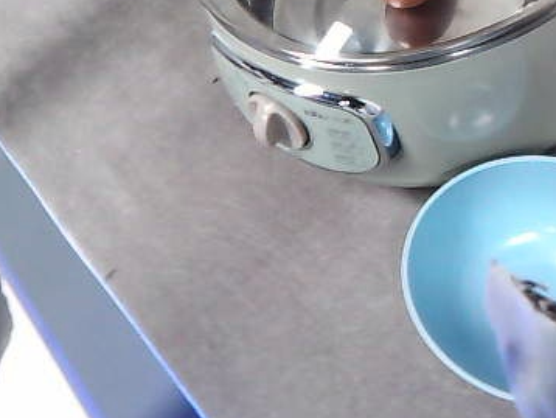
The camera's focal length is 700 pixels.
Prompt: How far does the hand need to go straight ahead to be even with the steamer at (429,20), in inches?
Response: 12.2

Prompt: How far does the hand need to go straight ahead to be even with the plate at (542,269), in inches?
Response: 8.2

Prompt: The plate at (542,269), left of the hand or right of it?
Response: right

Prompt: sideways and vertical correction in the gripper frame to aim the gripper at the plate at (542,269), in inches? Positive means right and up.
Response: (6.0, -4.6)

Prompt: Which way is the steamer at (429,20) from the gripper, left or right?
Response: right

